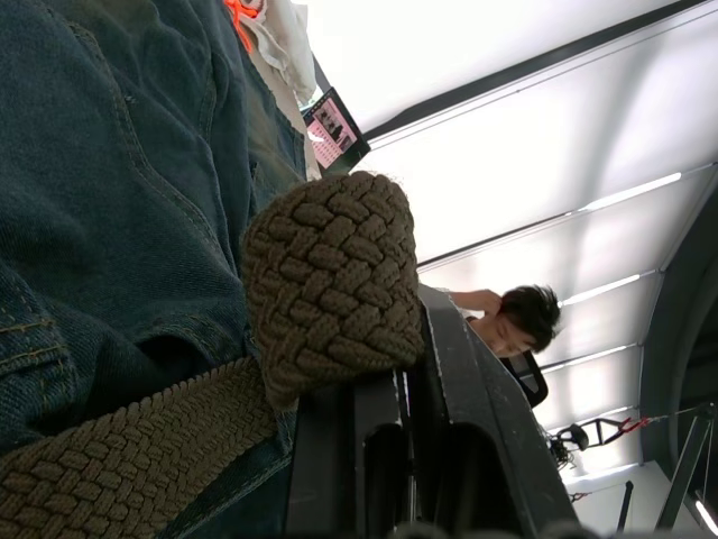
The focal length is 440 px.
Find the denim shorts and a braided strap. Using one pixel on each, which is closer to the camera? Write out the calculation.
Denim shorts: at (132, 193), depth: about 21.6 cm
Braided strap: at (330, 275), depth: about 6.7 cm
Comparison: 6.7 < 21.6
Closer to the camera: braided strap
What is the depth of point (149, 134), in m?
0.24
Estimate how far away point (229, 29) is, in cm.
45.0
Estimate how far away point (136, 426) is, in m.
0.08
